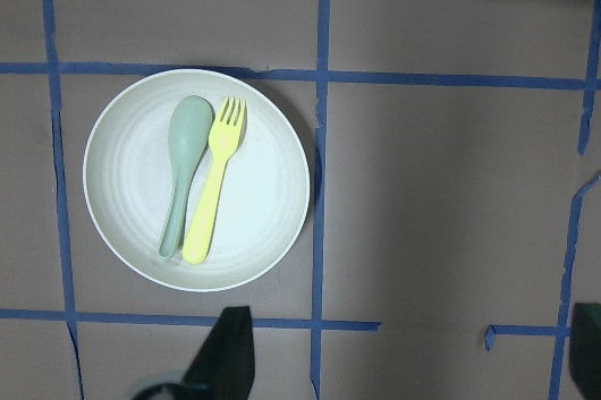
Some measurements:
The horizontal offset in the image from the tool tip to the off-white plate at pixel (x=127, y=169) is 240 millimeters left.
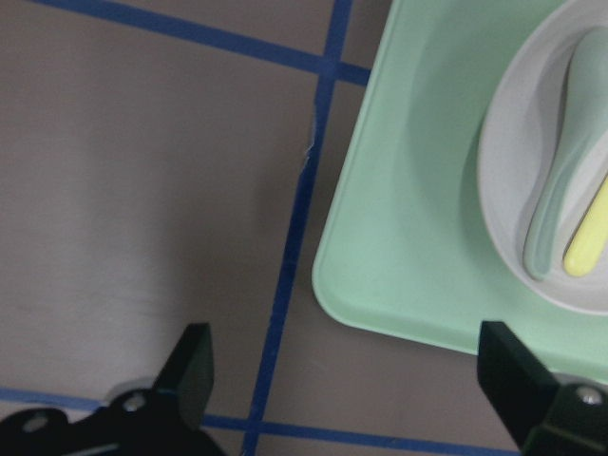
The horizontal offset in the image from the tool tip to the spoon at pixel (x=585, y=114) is 135 millimeters right.
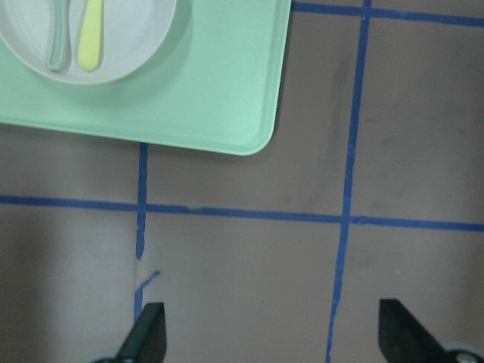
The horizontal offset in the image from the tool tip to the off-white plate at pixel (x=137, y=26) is 132 millimeters left.
